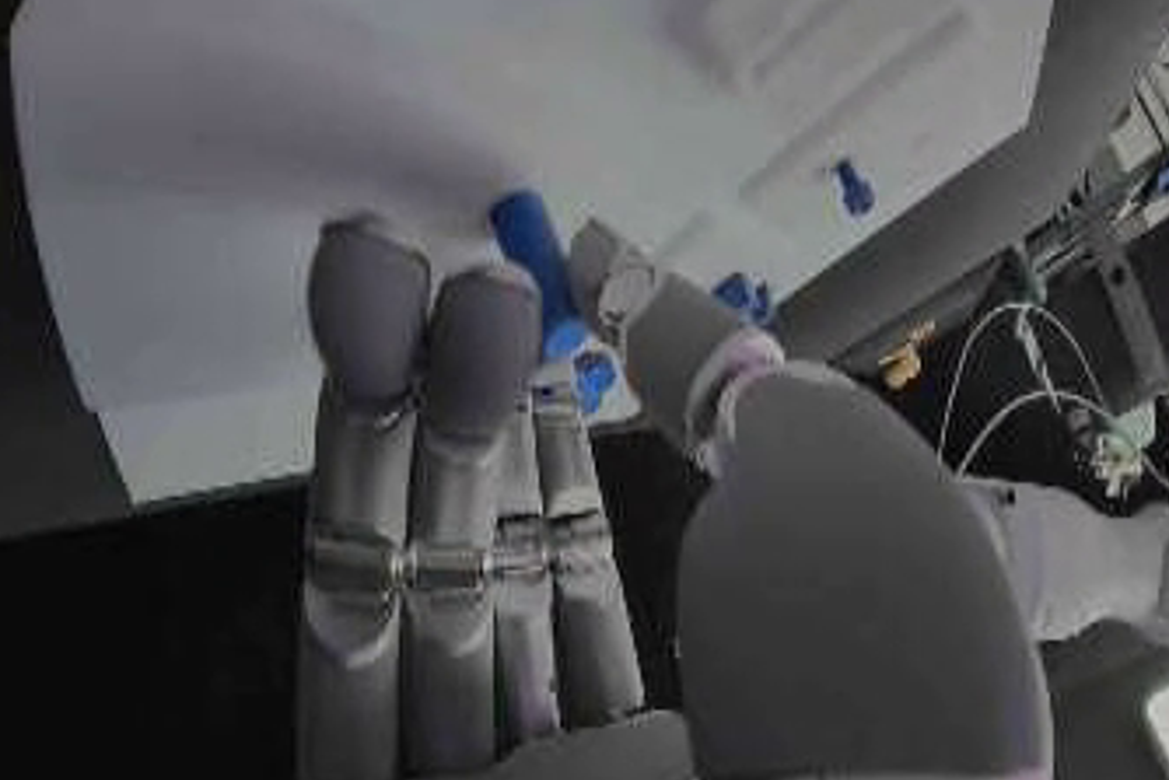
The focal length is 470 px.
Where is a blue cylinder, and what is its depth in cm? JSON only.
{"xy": [523, 229], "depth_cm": 12.4}
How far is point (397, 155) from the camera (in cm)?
10.3
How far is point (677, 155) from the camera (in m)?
0.154
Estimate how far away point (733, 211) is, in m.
0.201
